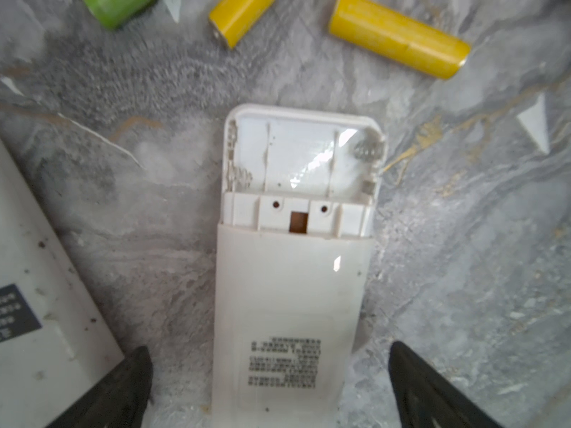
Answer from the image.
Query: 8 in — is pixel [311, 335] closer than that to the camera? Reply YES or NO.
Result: YES.
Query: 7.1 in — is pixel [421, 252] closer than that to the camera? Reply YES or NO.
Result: YES.
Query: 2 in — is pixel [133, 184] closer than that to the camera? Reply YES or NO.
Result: NO.
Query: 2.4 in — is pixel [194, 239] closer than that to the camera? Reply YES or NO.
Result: NO.
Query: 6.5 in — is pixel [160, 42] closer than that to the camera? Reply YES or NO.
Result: YES.
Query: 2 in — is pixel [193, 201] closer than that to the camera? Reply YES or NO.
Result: NO.
